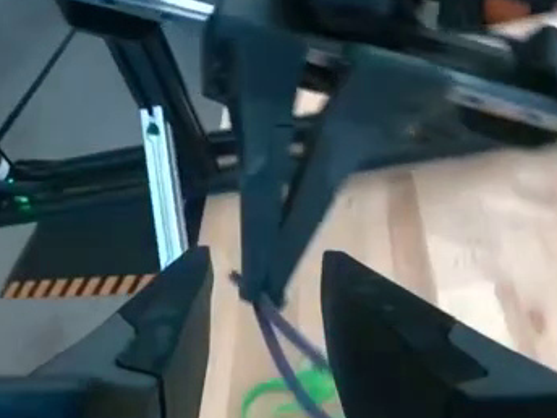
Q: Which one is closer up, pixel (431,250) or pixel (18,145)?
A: Pixel (431,250), I think.
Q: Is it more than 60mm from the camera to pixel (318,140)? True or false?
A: True
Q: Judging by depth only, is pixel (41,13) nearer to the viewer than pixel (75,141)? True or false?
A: False
